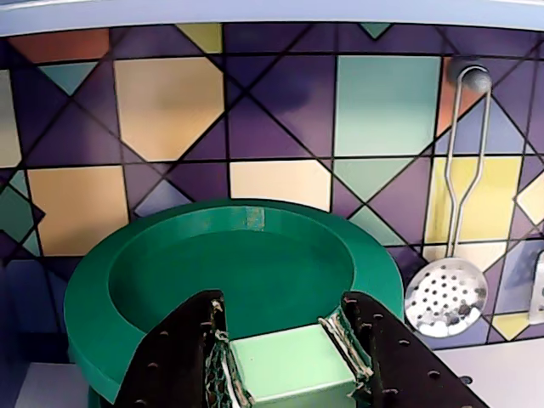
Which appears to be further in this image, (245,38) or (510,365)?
(510,365)

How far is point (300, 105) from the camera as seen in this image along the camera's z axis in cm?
30.7

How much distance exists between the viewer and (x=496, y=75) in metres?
0.315

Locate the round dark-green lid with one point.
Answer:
[229,255]

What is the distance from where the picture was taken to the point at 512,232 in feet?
1.194

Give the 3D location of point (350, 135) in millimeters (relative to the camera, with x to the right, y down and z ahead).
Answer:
(33, -37, 318)

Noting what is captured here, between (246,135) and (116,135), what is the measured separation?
7.2cm

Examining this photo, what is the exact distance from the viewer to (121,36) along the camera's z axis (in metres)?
0.282

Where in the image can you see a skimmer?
[446, 296]

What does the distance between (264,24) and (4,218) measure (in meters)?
0.189

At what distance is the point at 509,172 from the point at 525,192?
0.066 feet

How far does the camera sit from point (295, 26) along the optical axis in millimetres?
290

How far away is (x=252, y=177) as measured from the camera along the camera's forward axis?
12.61 inches

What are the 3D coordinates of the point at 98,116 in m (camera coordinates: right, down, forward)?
(-0.105, -0.046, 0.297)

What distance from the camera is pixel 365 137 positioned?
0.319 meters

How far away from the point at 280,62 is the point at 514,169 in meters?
0.163

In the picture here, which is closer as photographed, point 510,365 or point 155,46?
point 155,46

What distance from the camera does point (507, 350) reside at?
0.402m
